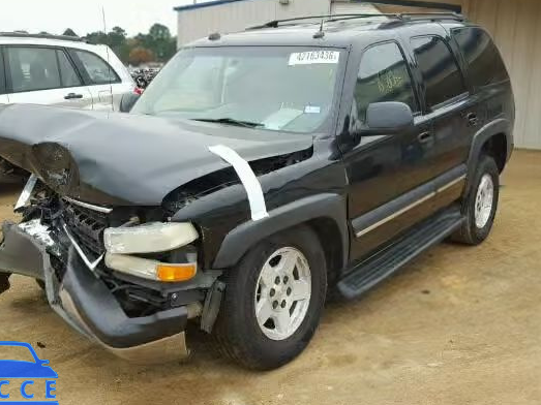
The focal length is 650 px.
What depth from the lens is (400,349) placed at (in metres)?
3.90

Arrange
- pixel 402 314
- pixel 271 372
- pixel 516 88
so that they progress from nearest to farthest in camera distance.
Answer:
pixel 271 372, pixel 402 314, pixel 516 88

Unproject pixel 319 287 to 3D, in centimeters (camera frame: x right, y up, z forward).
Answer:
(28, -49, 377)

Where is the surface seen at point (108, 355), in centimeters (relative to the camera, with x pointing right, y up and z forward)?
(-94, -89, 377)

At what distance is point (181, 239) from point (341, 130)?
136 centimetres

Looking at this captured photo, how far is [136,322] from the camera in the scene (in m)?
2.99

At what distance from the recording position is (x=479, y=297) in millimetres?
4740

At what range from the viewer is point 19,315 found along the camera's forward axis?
4281mm

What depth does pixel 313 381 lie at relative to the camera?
3507 millimetres

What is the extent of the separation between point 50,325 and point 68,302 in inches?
43.9

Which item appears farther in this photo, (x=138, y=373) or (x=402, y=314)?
(x=402, y=314)

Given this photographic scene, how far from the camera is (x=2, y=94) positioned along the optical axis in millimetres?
7320

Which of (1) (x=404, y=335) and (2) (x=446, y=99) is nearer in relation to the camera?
(1) (x=404, y=335)

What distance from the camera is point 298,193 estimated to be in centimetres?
350

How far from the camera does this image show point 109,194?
296 centimetres

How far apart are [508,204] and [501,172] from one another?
127cm

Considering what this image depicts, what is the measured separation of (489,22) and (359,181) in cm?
854

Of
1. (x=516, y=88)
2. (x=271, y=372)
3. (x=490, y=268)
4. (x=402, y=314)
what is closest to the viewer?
(x=271, y=372)

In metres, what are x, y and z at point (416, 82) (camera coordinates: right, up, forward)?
(1.07, 0.88, 4.75)

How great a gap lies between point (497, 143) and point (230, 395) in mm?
3965

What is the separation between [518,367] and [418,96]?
2013 millimetres

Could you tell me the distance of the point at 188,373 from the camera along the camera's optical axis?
3.60 m

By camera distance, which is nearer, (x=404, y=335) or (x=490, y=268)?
(x=404, y=335)
